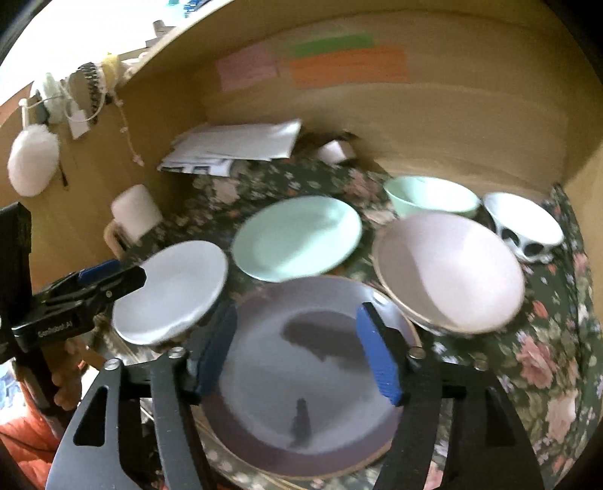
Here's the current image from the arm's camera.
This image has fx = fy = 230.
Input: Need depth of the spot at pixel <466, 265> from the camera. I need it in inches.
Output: approx. 8.5in
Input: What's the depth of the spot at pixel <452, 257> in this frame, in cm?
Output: approx. 22.7cm
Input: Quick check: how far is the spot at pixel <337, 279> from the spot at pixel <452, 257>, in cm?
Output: approx. 14.4cm
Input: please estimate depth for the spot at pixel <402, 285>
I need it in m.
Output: approx. 0.212m
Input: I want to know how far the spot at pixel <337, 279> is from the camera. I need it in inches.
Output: approx. 9.0in
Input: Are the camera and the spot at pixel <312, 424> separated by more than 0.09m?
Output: yes
